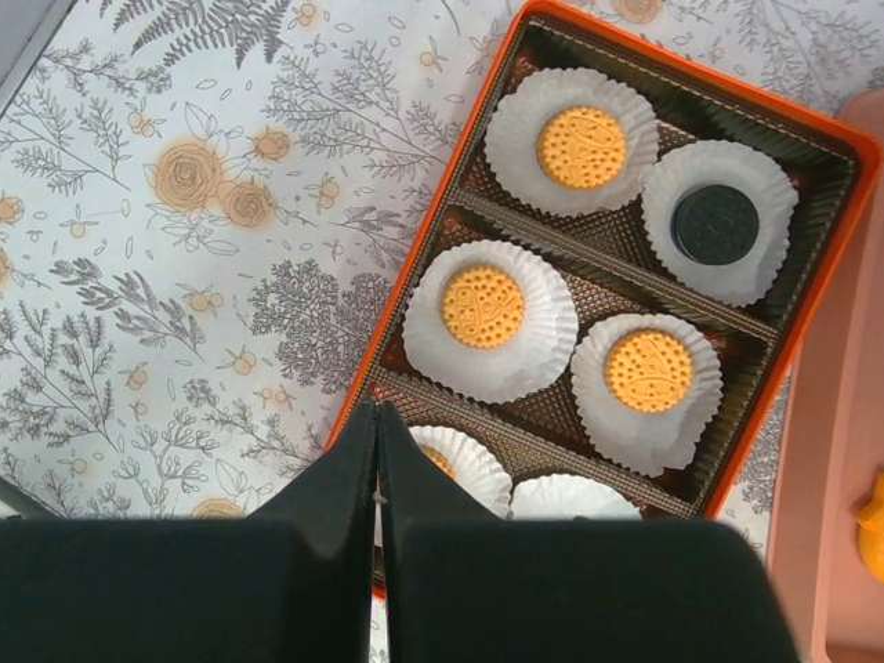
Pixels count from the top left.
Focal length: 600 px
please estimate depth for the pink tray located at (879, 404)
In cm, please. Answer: Roughly 33.7 centimetres from the viewpoint.
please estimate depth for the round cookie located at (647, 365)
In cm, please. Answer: Roughly 34.0 centimetres from the viewpoint.
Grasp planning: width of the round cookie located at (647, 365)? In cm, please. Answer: roughly 4.9 centimetres
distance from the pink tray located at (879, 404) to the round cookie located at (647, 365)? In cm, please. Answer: Straight line: 13.5 centimetres.
